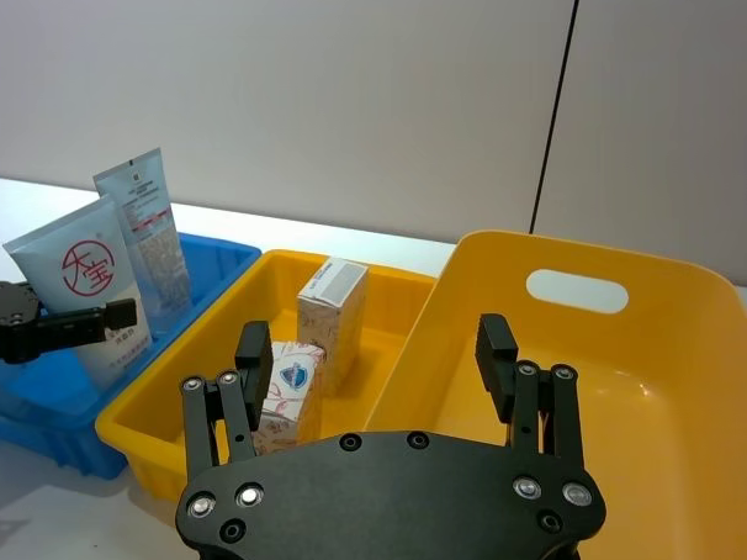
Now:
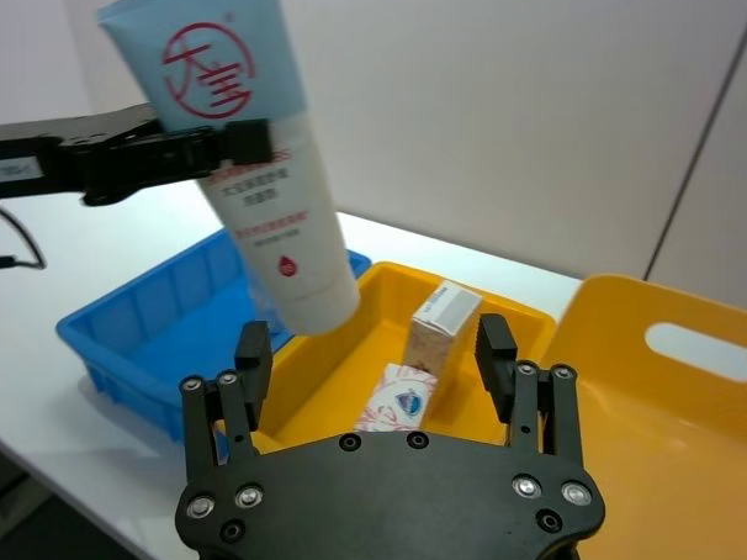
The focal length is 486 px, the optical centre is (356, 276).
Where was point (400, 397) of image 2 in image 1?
[284, 372]
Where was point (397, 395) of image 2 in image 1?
[282, 370]
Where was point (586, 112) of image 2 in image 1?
[450, 83]
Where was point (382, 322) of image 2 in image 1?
[282, 308]
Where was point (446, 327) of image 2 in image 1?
[332, 300]
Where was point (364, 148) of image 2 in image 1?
[246, 141]
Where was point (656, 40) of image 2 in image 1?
[499, 9]
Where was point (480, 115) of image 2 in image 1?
[353, 96]
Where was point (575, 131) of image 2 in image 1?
[443, 102]
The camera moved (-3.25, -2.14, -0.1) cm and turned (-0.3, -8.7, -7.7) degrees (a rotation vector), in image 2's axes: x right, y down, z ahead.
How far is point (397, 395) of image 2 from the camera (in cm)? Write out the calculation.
Match in image 1: (282, 370)
Lens distortion: small
Without the rotation = (282, 370) rotated by (0.3, 8.7, 7.7) degrees = (345, 360)
Disparity in x = 345 - 397 = -52 px
Pixels from centre = 345 - 356 = -11 px
Depth = (focal length · move right - pixels from centre · move ahead) / disparity = (486 · (-3.25) - (-11) · (-0.1)) / (-52) = (-1579.5 - 1.1) / (-52) = -1580.6 / (-52) = 30.4 cm
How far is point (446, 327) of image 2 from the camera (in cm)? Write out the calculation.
Match in image 1: (332, 300)
Lens distortion: small
Without the rotation = (332, 300) rotated by (0.3, 8.7, 7.7) degrees = (403, 299)
Disparity in x = 403 - 446 = -43 px
Pixels from centre = 403 - 356 = 47 px
Depth = (focal length · move right - pixels from centre · move ahead) / disparity = (486 · (-3.25) - 47 · (-0.1)) / (-43) = (-1579.5 - (-4.7)) / (-43) = -1574.8 / (-43) = 36.6 cm
